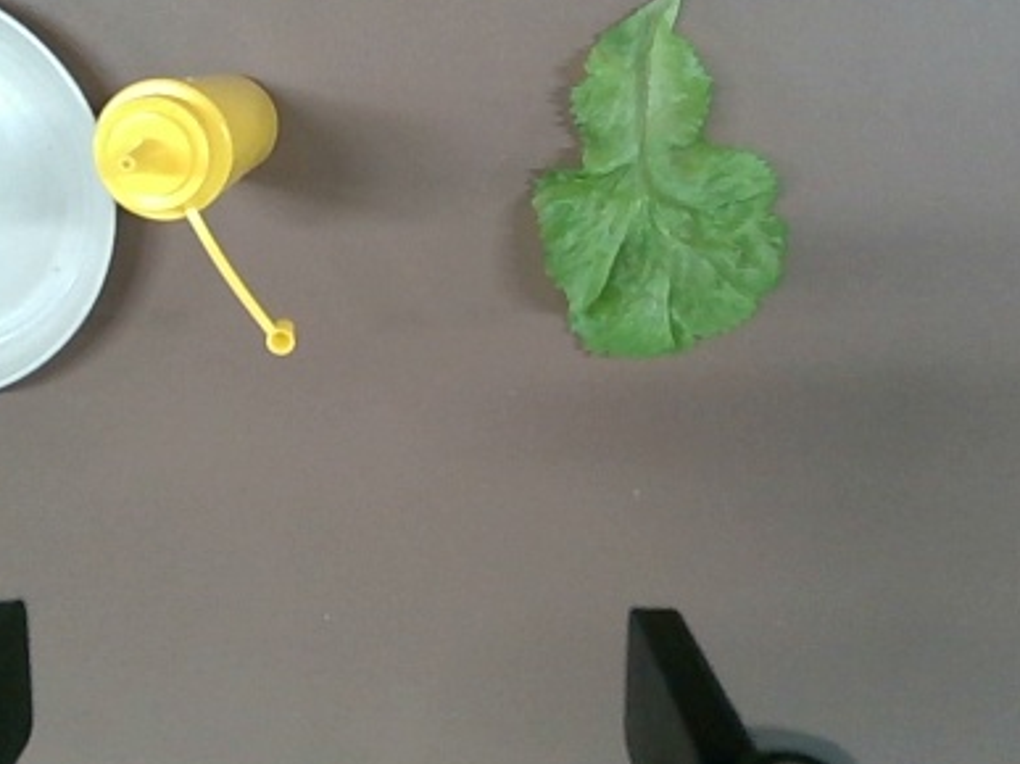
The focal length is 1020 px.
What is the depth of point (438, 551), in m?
0.526
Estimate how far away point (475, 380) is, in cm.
50.5
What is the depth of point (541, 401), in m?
0.507
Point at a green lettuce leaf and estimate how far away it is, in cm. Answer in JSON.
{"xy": [665, 235], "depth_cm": 47.5}
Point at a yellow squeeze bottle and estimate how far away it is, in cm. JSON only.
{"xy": [172, 138], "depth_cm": 33.1}
